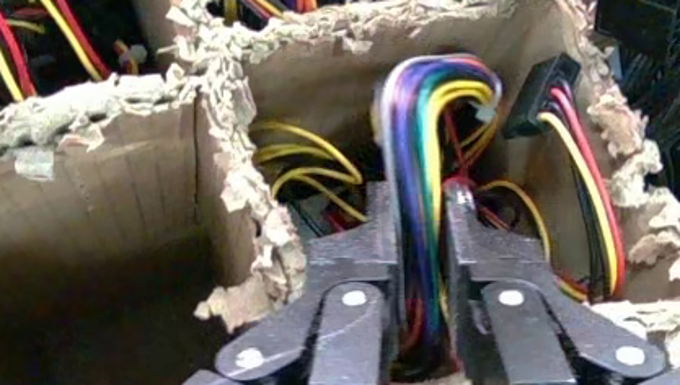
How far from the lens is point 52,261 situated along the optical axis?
21.4 centimetres

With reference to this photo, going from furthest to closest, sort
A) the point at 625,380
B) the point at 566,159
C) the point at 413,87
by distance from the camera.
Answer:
the point at 566,159
the point at 413,87
the point at 625,380

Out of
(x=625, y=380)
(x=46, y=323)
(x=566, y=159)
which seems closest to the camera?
(x=625, y=380)

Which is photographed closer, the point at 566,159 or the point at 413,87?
the point at 413,87

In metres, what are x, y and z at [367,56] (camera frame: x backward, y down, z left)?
(-0.182, -0.035, -0.007)

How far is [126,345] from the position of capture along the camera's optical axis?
0.287 metres

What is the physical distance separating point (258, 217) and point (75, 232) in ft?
0.226

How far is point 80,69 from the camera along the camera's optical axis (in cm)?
19.1

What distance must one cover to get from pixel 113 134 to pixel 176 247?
0.276ft

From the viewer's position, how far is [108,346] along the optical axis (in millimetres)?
286

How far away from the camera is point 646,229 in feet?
0.564

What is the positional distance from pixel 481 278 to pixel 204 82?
0.078 m

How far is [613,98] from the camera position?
0.175m

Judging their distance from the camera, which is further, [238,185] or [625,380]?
[238,185]

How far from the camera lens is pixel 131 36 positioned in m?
0.234

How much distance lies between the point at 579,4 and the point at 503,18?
0.020 m

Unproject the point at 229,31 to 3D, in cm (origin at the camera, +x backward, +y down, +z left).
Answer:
(-16.5, -3.7, 2.5)

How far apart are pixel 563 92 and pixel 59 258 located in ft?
0.492

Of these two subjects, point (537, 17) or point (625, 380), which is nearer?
point (625, 380)

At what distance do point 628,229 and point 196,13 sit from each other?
11.7cm

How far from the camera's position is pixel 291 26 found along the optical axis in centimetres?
16.8

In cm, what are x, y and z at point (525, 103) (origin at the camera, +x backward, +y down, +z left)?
(-18.3, -2.3, -4.8)

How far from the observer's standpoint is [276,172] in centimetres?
20.6
